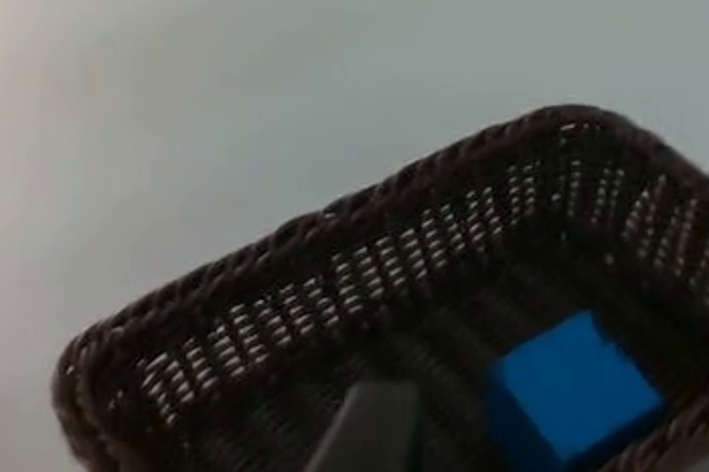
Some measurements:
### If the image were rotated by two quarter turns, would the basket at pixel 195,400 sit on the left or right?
right

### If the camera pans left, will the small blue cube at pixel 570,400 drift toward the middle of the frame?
no

